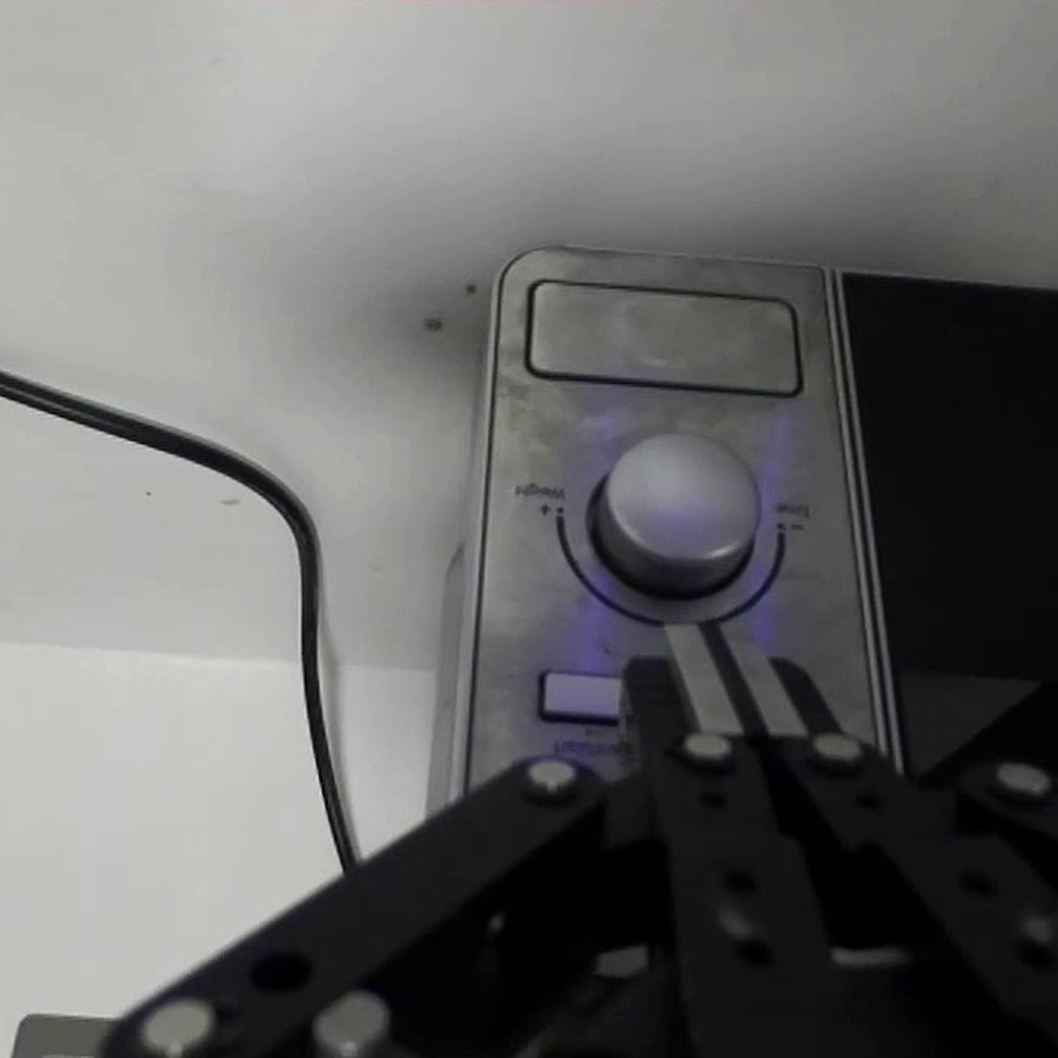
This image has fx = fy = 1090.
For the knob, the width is 0.03 metres.
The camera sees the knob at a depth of 0.21 metres.
